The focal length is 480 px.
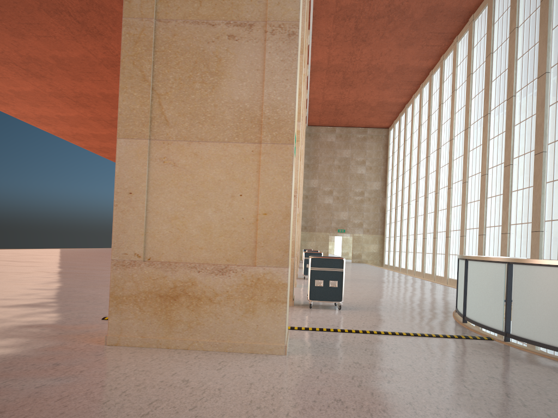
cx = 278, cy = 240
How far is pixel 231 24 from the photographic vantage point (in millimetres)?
8169

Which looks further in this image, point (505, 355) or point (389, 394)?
point (505, 355)

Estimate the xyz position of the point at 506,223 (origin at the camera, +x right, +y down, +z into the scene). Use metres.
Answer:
(11.62, -0.85, 24.63)

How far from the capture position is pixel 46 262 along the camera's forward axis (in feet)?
104

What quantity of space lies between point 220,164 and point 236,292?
7.14 ft

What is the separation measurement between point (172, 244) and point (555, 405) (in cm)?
601

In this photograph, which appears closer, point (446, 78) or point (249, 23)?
point (249, 23)

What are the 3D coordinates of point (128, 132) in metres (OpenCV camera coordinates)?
(-2.56, -1.84, 8.20)

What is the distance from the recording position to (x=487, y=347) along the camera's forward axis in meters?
9.45

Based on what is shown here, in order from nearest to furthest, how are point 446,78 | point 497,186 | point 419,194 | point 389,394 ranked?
point 389,394
point 497,186
point 446,78
point 419,194

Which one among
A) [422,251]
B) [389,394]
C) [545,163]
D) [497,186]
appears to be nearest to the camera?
[389,394]

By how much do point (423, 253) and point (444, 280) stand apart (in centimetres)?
661

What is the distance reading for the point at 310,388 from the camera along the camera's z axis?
20.3ft

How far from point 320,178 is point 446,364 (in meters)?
55.1

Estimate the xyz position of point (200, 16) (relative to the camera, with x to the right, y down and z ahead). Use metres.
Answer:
(-1.33, -3.81, 8.20)

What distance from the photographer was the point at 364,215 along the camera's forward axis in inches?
2424

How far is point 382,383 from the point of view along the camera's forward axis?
6550mm

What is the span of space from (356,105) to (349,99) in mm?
2073

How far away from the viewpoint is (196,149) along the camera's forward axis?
26.8 ft

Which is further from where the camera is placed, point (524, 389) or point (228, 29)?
point (228, 29)

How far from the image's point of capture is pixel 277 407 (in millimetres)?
5398

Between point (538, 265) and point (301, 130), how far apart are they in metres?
13.8

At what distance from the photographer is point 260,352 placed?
8.02 m
